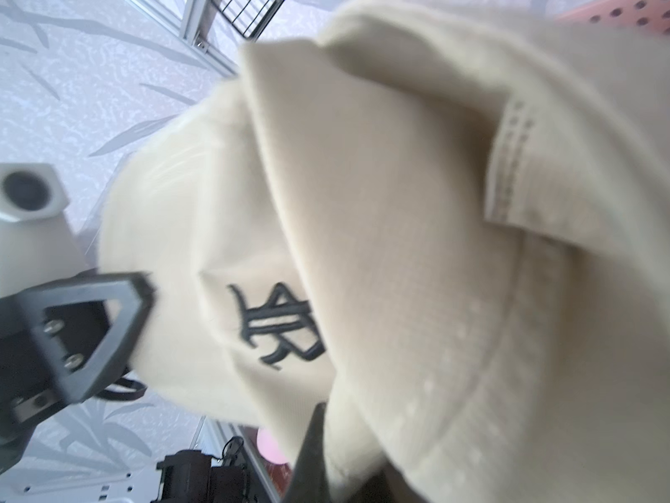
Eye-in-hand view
Point [107, 436] — depth?
a. 383 mm
b. 1106 mm
c. 651 mm
Answer:
c. 651 mm
70 mm: is point [293, 361] farther than that from the camera?
a. Yes
b. No
Answer:
a. Yes
Is point [355, 444] or point [28, 414] the nearer one?
a. point [28, 414]
b. point [355, 444]
Answer:
b. point [355, 444]
Could you check if point [256, 317] is closer to the camera than 200 mm?
a. No
b. Yes
Answer:
b. Yes
Camera-wise, point [106, 112] or point [158, 329], which is closer?
a. point [106, 112]
b. point [158, 329]
Answer:
b. point [158, 329]
